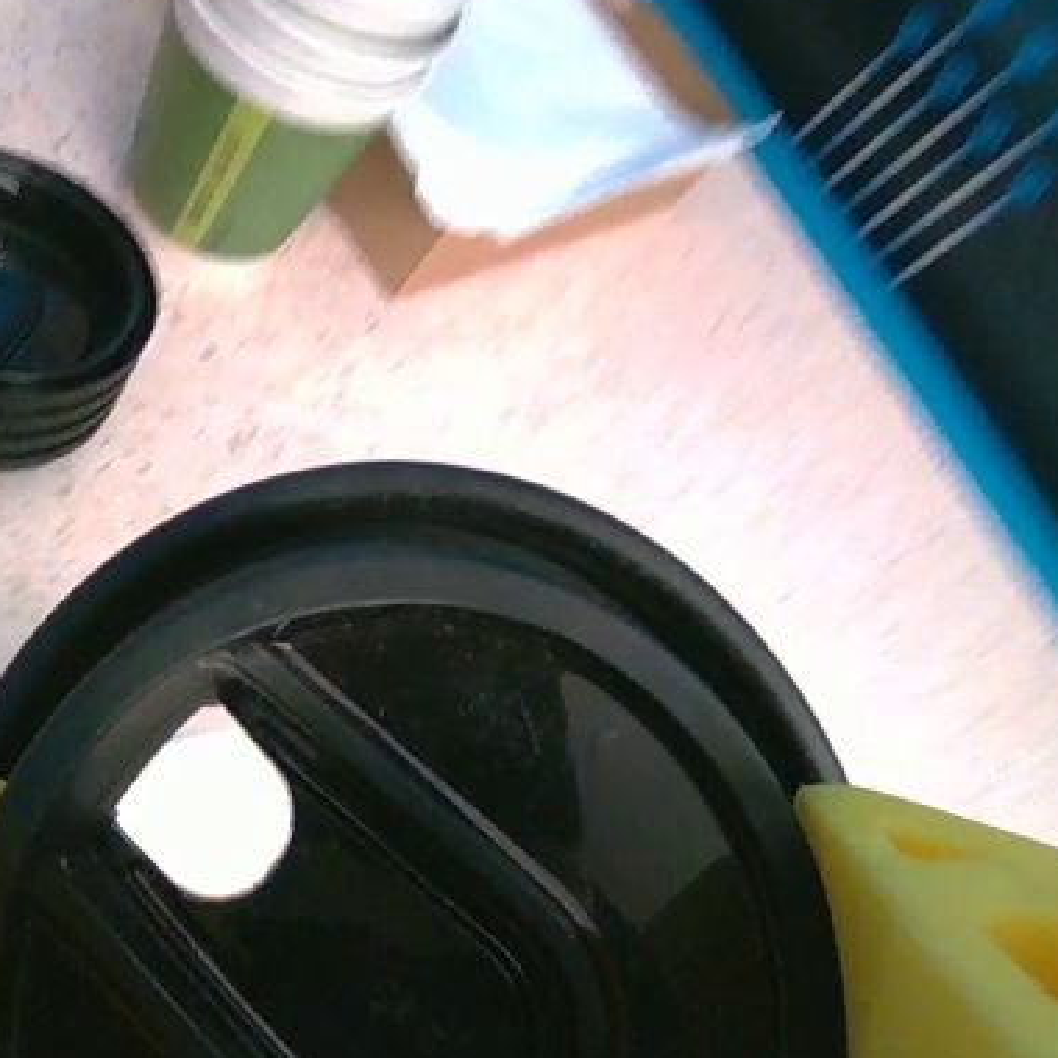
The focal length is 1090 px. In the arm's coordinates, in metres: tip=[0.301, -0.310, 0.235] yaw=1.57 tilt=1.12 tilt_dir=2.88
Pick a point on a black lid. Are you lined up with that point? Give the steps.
Black lid: at (399, 728)
Going straight down, the gripper lands at: (401, 844)
Error right in the picture ≈ -0.005 m
Error up in the picture ≈ 0.007 m
Picture right, in the arm's axes = (cos(yaw), sin(yaw)) = (cos(1.57), sin(1.57)) = (0.001, 1.000)
Picture up, in the arm's axes = (-sin(yaw), cos(yaw)) = (-1.000, 0.001)
Move = error right × picture right + error up × picture up = -0.005 × (0.001, 1.000) + 0.007 × (-1.000, 0.001) = (-0.007, -0.005) m
New position = tip + move = (0.301, -0.310) + (-0.007, -0.005) = (0.294, -0.315) m
Length of the move = √((-0.007)² + (-0.005)²) = 0.009 m
Lined up (within 0.02 m)? 0.009 < 0.02, so yes
